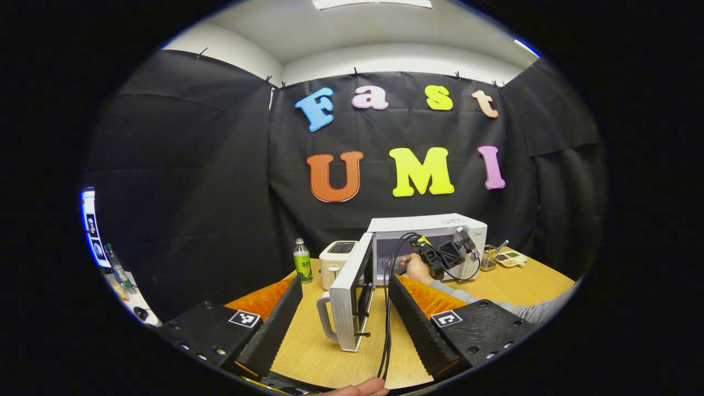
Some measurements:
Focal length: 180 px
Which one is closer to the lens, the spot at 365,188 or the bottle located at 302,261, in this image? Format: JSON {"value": "bottle located at 302,261"}
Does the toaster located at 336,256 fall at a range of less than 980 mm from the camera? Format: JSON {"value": true}
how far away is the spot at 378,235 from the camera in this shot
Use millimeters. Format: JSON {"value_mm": 497}
